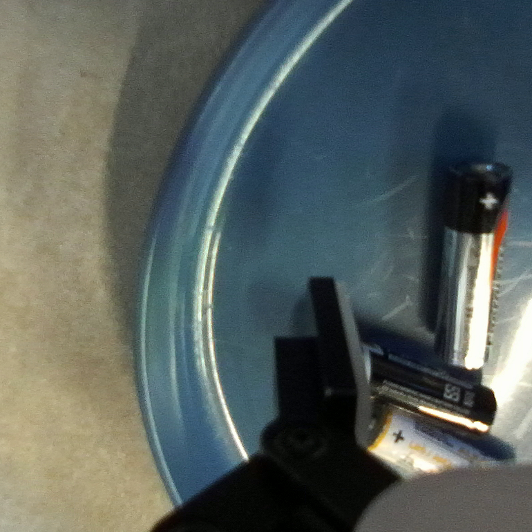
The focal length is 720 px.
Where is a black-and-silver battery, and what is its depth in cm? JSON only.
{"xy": [477, 181], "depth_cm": 16.3}
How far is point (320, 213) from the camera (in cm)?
17.5
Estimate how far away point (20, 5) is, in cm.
16.0
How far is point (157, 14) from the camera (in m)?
0.16
